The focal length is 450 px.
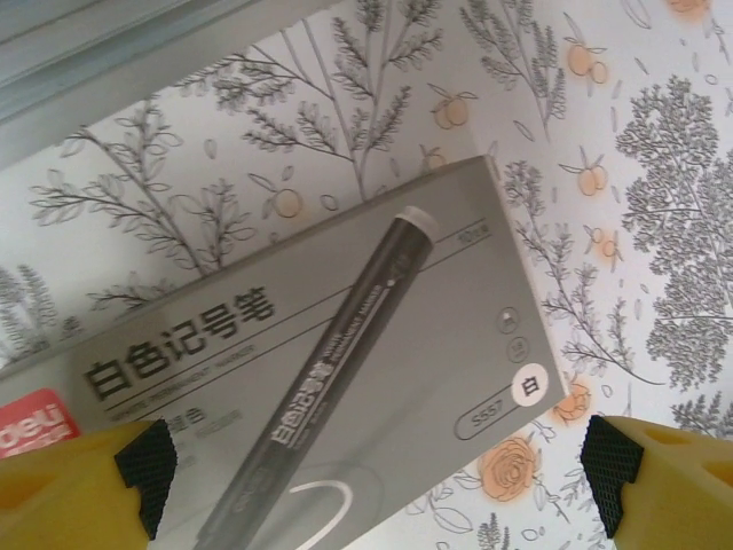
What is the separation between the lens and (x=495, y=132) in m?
0.166

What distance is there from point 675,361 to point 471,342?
140 millimetres

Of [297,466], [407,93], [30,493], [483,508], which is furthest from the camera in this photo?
[483,508]

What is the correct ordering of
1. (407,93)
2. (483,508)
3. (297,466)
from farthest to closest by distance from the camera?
(483,508) > (407,93) > (297,466)

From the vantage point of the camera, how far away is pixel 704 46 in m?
0.197

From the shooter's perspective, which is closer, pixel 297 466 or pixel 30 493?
pixel 30 493

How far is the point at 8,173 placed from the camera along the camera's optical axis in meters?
0.119

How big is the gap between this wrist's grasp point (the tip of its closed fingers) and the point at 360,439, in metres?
0.031

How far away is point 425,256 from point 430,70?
0.073 meters

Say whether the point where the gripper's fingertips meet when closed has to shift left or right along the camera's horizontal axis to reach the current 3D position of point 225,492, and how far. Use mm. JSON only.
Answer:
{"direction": "left", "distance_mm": 39}

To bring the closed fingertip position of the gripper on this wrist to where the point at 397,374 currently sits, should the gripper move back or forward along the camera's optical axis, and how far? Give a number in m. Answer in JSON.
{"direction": "forward", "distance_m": 0.032}

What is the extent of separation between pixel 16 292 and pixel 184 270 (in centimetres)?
4.4

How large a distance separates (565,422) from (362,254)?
13.0 centimetres

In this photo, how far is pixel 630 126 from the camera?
0.187 m

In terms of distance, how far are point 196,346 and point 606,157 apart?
6.82 inches

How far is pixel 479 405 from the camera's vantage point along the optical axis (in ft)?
0.447

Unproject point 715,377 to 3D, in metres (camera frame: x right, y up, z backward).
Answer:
(0.172, -0.051, -0.220)

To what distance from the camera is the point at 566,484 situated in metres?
0.194

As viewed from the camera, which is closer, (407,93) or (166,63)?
(166,63)

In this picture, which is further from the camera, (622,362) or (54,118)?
(622,362)

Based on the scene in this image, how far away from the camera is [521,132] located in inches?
6.69

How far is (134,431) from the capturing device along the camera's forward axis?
0.085 metres

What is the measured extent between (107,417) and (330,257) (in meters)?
0.067

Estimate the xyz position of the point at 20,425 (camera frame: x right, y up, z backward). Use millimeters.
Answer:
(-81, -35, -102)

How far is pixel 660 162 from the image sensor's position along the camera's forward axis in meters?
0.195

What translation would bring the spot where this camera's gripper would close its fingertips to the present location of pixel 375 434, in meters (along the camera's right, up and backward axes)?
(-0.001, -0.010, -0.031)

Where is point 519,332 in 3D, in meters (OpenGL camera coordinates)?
(0.046, -0.018, -0.138)
